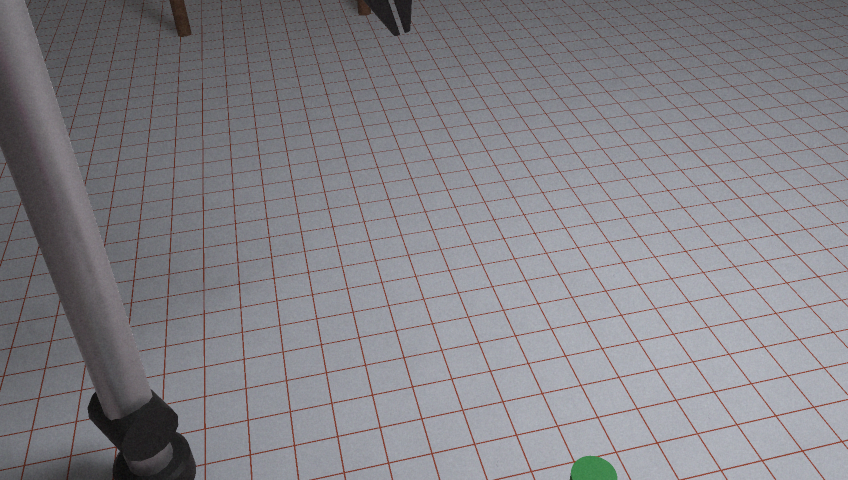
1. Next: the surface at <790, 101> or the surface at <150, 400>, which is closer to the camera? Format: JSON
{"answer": "surface at <150, 400>"}
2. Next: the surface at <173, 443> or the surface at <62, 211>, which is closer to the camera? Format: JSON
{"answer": "surface at <62, 211>"}
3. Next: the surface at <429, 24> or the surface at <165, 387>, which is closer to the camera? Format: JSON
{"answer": "surface at <165, 387>"}
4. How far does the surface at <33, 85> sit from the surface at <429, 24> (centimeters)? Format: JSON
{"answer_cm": 118.3}
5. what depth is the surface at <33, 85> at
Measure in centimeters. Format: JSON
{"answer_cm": 45.2}
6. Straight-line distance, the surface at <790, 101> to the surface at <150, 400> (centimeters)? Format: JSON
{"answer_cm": 111.5}
